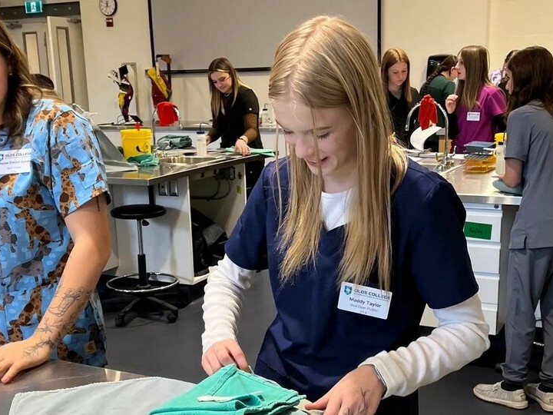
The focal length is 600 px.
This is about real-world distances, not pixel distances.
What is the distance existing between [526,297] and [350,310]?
1.69 m

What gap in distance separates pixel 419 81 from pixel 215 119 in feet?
7.59

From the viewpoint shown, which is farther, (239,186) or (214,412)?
(239,186)

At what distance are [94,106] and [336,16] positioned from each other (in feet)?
22.6

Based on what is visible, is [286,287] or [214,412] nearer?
[214,412]

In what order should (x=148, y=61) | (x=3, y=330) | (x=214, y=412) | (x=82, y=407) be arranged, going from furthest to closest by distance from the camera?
(x=148, y=61)
(x=3, y=330)
(x=82, y=407)
(x=214, y=412)

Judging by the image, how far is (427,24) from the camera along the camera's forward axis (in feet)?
18.8

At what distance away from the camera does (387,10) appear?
19.2 feet

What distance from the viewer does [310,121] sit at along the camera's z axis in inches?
35.5

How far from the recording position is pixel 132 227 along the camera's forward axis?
369 centimetres

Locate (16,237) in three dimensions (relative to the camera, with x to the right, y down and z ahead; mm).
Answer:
(-505, 57, 1150)

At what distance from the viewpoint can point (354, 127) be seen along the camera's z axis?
0.93 meters

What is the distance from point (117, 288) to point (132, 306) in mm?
155

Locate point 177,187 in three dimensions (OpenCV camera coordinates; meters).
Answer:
(-0.60, -0.12, 3.57)

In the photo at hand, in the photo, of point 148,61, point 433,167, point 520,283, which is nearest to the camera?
point 520,283

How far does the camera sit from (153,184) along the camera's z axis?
3.32 metres

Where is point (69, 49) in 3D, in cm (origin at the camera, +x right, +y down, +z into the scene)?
(-257, -196, 738)

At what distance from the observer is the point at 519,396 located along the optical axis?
2453 millimetres

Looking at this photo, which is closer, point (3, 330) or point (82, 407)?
point (82, 407)

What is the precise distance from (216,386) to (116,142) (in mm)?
6056

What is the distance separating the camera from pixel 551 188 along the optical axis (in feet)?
7.74

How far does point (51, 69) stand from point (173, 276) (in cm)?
447

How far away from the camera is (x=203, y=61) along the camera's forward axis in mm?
6681
